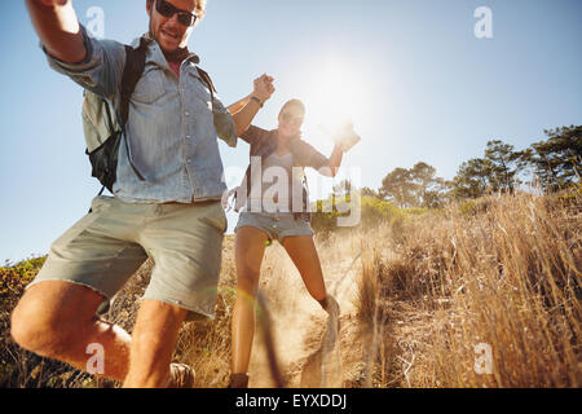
**Question:** the depth at the black backpack located at column 111, row 128? Give it in centimeters. Roughly is fine.
**Answer:** 86

**Question:** Range to the blue denim shirt located at column 161, row 124? Give it in centimeters. Roughly is fine.
**Answer:** 89

**Question:** Now find how far the black backpack located at column 111, row 128 is from the khaki shorts located at column 140, row 241. Give it in centimeters. Roughly is fine.
**Answer:** 33

